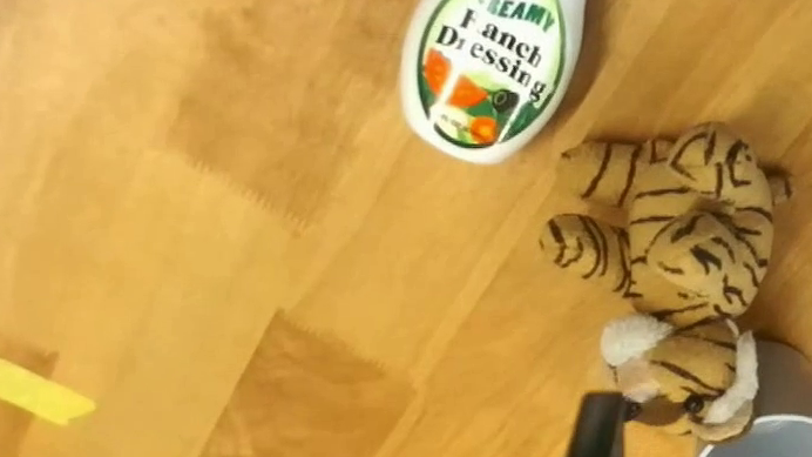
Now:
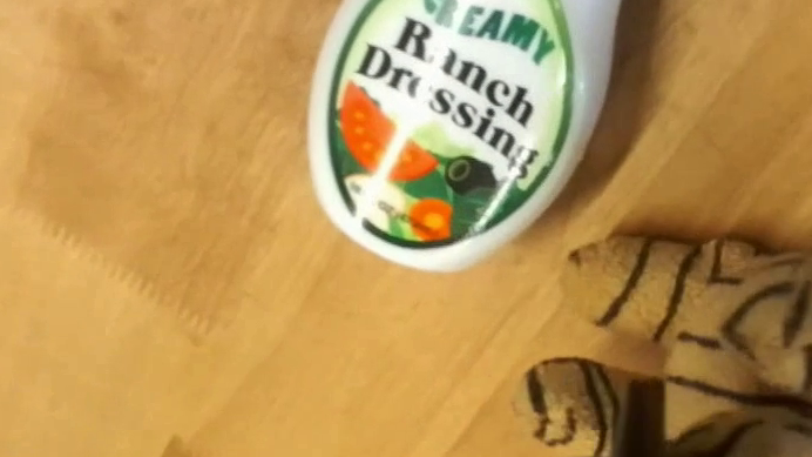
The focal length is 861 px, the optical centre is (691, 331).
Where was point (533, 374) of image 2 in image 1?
[551, 222]
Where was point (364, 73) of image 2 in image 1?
[440, 42]
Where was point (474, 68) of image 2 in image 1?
[508, 36]
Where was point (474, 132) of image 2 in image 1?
[509, 74]
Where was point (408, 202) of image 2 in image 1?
[469, 119]
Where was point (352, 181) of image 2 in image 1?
[433, 108]
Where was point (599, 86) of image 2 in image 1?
[577, 43]
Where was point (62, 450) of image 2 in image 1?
[191, 328]
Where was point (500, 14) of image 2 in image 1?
[523, 4]
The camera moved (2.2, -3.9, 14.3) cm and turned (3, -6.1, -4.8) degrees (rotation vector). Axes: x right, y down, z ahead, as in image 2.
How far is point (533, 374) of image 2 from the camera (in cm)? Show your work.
Match in image 1: (551, 222)
Lens distortion: small
Corrected for the turn = (551, 222) rotated by (-3, 6.1, 4.8) degrees = (652, 261)
Parallax in x = 652 - 533 = 119 px
Pixels from centre = 652 - 691 = -39 px
Depth = (focal length * move right - pixels from centre * move ahead) / parallax = (861 * 2.2 - (-39) * 14.3) / 119 = (1894.2 - (-557.7)) / 119 = 2451.9 / 119 = 20.6 cm
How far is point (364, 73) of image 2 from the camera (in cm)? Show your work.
Match in image 1: (440, 42)
Lens distortion: small
Corrected for the turn = (440, 42) rotated by (-3, 6.1, 4.8) degrees = (562, 82)
Parallax in x = 562 - 364 = 198 px
Pixels from centre = 562 - 691 = -129 px
Depth = (focal length * move right - pixels from centre * move ahead) / parallax = (861 * 2.2 - (-129) * 14.3) / 198 = (1894.2 - (-1844.7)) / 198 = 3738.9 / 198 = 18.9 cm
